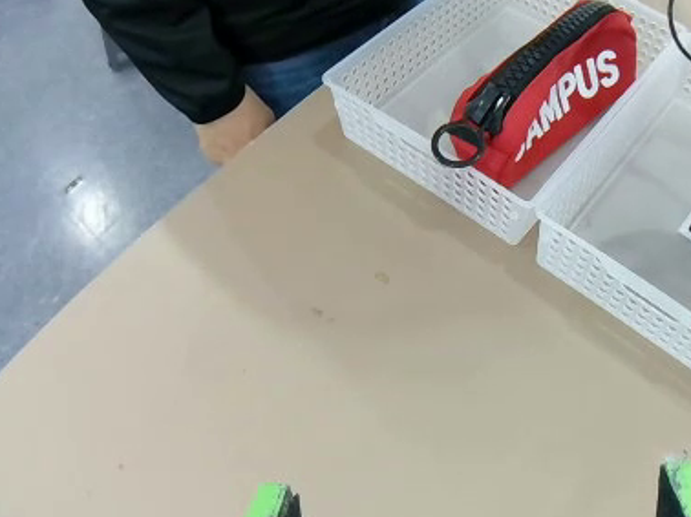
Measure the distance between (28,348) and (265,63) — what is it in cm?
38.9

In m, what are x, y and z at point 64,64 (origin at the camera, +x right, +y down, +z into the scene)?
(-0.974, -0.657, 2.067)

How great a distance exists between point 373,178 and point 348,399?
0.20 m

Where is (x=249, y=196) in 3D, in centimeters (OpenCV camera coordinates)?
(-8.5, -5.4, 57.4)

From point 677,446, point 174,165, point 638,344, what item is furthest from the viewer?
point 174,165

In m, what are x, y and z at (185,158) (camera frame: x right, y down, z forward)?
(-0.449, -0.278, 1.795)

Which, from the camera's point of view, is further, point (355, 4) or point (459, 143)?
point (355, 4)

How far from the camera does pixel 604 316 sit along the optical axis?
487mm

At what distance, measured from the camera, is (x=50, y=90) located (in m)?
2.01

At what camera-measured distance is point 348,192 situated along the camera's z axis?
1.863 feet

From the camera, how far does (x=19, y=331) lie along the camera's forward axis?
1560 mm

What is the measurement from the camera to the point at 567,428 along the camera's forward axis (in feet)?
1.46

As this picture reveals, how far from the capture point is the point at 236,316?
515 mm

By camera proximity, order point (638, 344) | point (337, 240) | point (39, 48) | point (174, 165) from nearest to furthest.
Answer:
point (638, 344)
point (337, 240)
point (174, 165)
point (39, 48)

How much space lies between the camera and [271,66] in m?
0.71

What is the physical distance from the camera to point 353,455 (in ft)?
1.48

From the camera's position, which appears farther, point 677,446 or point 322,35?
point 322,35

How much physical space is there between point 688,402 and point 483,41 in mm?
413

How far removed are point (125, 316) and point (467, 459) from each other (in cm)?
29.3

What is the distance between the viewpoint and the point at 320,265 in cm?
53.3

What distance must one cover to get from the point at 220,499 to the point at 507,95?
0.36 meters

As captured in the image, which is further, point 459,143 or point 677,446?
point 459,143

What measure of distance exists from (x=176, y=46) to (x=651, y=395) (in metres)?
0.50
